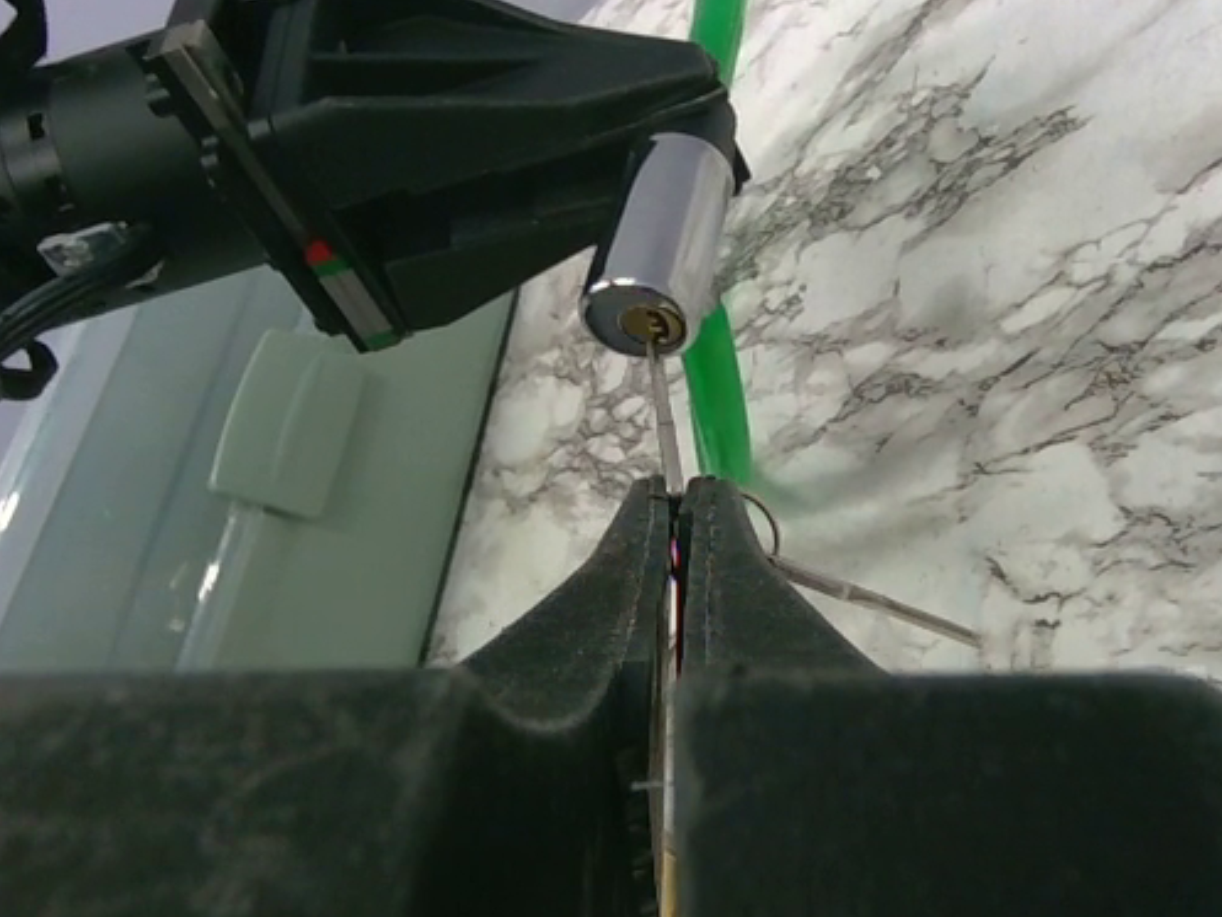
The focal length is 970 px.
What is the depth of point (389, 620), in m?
0.518
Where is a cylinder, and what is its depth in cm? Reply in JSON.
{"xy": [652, 276], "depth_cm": 16.5}
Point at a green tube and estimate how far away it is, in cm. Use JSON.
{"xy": [711, 367], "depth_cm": 20.5}
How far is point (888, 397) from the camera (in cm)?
31.0
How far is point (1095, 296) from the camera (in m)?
0.260
